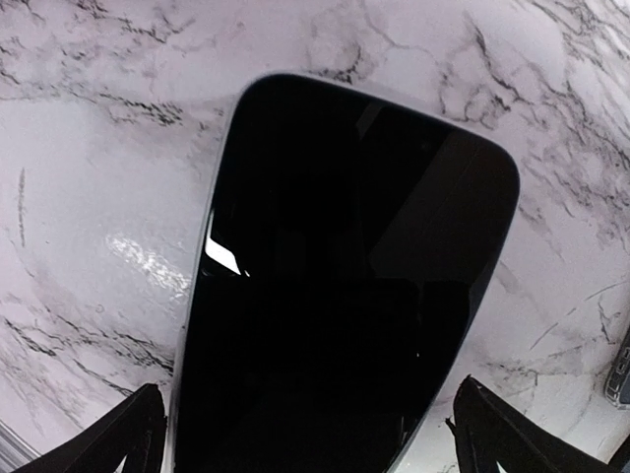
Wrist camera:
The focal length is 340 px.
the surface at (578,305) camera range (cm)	9.8
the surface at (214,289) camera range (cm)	9.3
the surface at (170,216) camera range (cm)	9.4
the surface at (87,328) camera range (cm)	9.9
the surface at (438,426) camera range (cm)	10.3
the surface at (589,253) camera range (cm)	9.5
